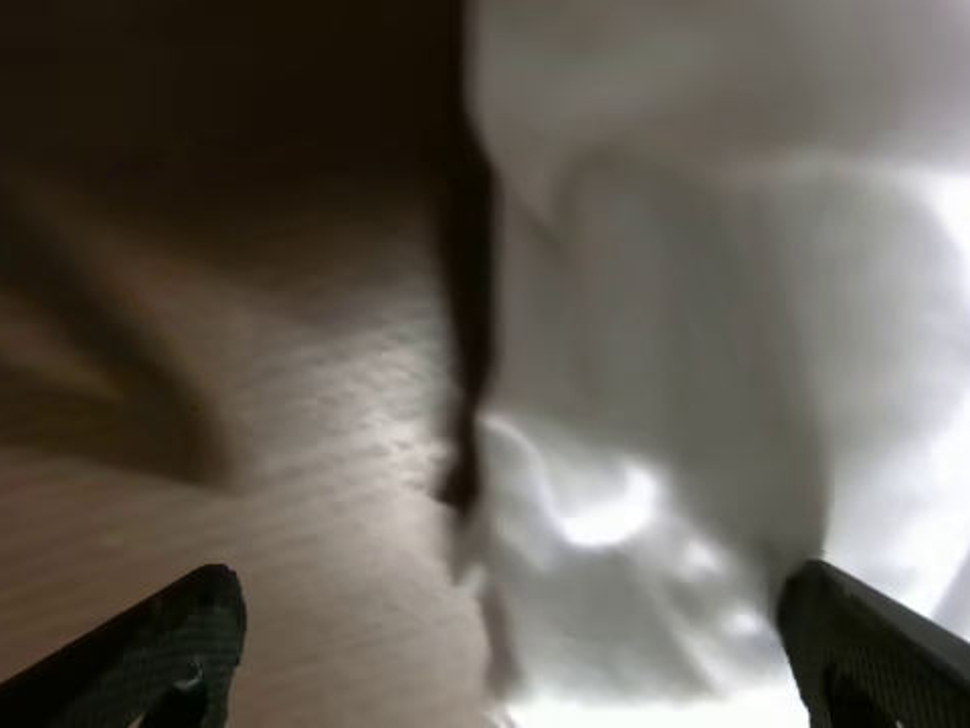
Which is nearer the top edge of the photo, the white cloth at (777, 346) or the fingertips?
The white cloth at (777, 346) is closer to the top edge than the fingertips.

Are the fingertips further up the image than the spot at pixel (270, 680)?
Yes.

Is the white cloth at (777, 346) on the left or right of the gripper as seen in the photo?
With respect to the fingers, the white cloth at (777, 346) is located on the right.

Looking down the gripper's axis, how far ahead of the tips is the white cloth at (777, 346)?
In the pointing direction, the distance still to close between the jaws and the white cloth at (777, 346) is 2.0 centimetres.

